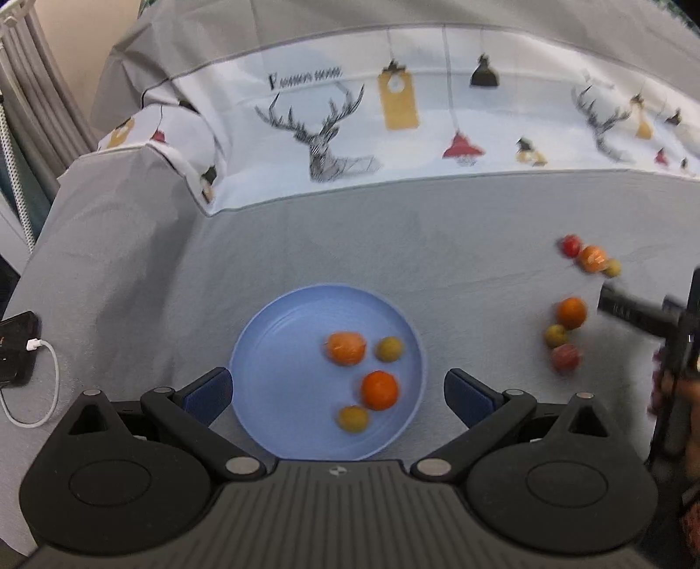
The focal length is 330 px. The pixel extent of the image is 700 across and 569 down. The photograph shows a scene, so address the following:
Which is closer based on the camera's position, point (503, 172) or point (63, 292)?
point (63, 292)

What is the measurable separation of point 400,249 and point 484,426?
0.361 metres

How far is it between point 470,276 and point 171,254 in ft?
1.292

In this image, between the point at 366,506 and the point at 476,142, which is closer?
the point at 366,506

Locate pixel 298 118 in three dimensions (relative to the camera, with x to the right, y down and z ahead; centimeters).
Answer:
(-7.7, -30.9, 52.1)

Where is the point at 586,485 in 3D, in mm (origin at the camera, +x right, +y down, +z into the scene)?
(50, 39, 43)

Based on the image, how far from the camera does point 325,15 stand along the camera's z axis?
39.9 cm

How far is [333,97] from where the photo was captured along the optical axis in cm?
50.1

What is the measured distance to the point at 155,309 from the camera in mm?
354

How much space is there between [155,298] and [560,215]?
0.592 metres

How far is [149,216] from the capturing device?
14.16 inches

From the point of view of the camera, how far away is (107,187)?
1.076 feet

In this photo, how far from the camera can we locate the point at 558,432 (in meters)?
0.064

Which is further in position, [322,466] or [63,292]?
[63,292]

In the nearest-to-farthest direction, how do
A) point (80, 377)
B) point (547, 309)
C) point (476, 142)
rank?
point (80, 377)
point (547, 309)
point (476, 142)

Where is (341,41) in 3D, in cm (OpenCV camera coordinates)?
(0.1, -42.5, 43.4)

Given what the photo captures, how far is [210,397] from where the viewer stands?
0.115 meters

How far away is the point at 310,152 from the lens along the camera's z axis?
54.7cm

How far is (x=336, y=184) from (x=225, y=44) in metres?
0.333

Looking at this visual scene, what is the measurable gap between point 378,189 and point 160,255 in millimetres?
336

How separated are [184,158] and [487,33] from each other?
1.829 ft

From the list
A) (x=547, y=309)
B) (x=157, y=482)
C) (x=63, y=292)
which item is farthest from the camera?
(x=547, y=309)

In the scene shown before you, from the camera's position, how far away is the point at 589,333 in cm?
30.9
